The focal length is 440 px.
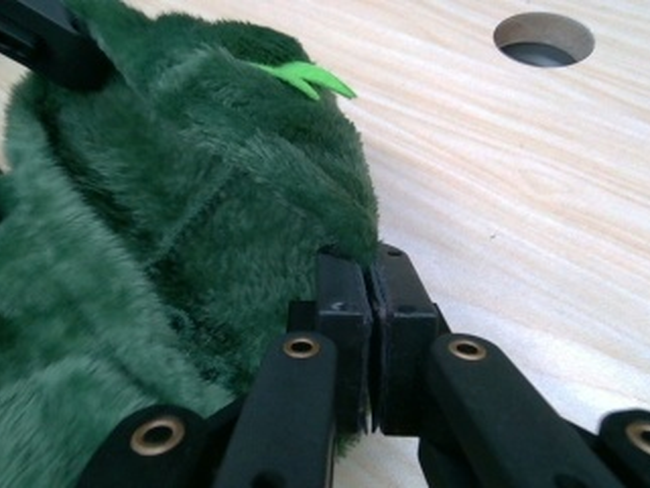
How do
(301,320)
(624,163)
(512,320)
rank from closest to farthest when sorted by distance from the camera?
(301,320) → (512,320) → (624,163)

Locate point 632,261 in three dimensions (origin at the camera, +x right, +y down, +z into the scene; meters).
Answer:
(0.112, 0.006, 0.162)

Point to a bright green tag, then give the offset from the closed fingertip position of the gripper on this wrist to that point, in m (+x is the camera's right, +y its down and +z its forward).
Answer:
(307,78), offset (-0.010, -0.045, -0.009)

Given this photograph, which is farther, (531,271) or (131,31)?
(531,271)

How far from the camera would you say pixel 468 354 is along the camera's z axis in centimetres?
7.0

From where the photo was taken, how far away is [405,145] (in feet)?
0.665

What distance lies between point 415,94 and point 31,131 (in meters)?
0.166

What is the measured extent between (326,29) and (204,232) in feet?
0.614

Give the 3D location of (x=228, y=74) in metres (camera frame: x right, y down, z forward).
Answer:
(-0.021, -0.037, 0.096)

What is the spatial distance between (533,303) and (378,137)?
0.099 metres

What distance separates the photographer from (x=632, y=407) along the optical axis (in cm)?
13.9

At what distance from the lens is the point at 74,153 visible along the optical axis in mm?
131

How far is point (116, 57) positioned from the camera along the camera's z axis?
114mm

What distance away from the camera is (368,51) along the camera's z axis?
243mm

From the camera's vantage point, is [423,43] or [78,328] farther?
[423,43]

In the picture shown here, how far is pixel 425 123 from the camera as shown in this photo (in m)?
0.210

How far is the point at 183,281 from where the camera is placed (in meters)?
0.127

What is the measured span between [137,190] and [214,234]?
2.8 centimetres
